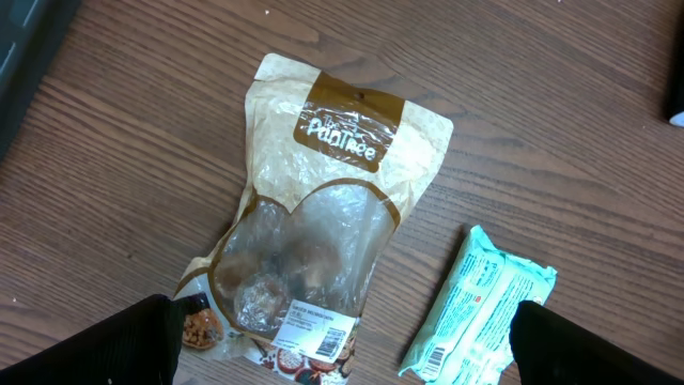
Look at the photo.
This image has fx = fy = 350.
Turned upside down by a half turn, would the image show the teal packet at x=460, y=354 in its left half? Yes
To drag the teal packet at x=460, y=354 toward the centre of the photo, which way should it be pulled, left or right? Left
